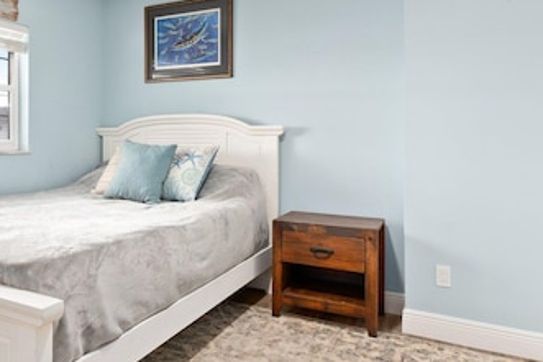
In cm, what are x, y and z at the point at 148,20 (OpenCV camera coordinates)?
(-101, -132, 367)

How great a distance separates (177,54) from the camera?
3.60 metres

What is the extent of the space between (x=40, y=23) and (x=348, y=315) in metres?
2.84

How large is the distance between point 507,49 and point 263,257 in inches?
71.6

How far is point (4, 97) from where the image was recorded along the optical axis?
3.04 metres

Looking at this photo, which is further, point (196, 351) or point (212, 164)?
point (212, 164)

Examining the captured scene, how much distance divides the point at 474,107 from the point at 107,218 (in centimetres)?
196

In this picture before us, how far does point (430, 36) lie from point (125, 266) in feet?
6.61

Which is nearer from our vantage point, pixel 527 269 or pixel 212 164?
pixel 527 269

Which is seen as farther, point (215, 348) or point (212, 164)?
point (212, 164)

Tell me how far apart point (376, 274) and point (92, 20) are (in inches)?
115

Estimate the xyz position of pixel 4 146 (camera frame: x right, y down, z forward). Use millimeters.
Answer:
(-1876, -234, 3048)

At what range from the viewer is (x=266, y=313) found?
302 cm

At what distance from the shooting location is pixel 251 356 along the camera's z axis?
2.42 m

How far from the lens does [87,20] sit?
12.0ft

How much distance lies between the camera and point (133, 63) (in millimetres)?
3761

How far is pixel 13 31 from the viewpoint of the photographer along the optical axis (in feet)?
9.71

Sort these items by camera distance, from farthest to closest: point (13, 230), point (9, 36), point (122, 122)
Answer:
point (122, 122) → point (9, 36) → point (13, 230)

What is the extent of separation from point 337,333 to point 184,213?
1076 millimetres

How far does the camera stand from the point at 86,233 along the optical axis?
1840 millimetres

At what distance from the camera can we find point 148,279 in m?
1.90

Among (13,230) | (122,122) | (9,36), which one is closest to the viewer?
(13,230)

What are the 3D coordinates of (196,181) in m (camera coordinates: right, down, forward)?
(-0.49, 0.00, 2.98)
